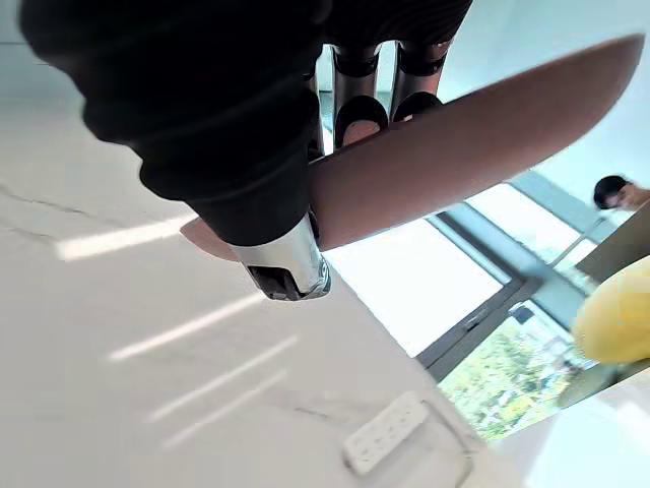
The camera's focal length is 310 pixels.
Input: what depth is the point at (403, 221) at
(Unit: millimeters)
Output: 92 mm.
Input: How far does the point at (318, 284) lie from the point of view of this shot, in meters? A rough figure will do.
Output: 0.10 m.
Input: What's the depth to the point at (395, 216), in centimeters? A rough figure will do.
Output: 9 cm.
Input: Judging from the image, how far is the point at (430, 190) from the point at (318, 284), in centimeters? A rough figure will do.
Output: 4 cm.
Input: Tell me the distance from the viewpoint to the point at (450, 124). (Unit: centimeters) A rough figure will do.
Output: 8 cm.
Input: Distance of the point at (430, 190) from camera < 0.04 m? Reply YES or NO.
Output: NO.
